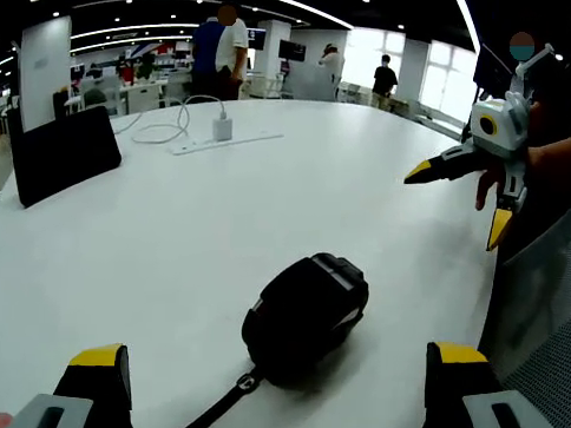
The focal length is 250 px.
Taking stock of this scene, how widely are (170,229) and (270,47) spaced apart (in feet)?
22.219

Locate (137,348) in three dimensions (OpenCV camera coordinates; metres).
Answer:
(-0.120, 0.106, 0.155)

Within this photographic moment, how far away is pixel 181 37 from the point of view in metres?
4.823

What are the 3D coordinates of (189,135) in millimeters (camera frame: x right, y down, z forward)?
(-250, -207, 600)

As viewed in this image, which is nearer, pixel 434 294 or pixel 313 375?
pixel 313 375

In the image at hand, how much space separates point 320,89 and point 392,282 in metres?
1.794

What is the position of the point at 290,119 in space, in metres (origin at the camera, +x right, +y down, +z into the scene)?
(0.018, -0.341, 0.866)

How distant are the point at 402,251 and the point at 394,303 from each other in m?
0.096

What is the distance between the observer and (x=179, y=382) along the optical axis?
141 millimetres

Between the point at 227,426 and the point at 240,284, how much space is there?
0.436 ft

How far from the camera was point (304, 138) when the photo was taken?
0.673 m

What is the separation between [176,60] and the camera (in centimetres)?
441.2

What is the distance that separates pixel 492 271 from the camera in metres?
0.282

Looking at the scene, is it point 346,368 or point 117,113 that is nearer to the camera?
point 346,368

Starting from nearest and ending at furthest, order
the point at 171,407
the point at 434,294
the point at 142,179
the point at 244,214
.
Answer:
the point at 171,407
the point at 434,294
the point at 244,214
the point at 142,179

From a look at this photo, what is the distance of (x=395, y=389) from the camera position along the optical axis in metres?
0.150

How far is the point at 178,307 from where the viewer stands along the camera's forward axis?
0.649 feet

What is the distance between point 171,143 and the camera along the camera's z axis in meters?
0.539

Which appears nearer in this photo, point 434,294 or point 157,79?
point 434,294

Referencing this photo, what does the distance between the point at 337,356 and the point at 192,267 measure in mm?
163

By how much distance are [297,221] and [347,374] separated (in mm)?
205

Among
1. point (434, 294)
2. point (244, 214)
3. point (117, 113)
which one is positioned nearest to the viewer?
point (434, 294)

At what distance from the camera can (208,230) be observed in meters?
0.292
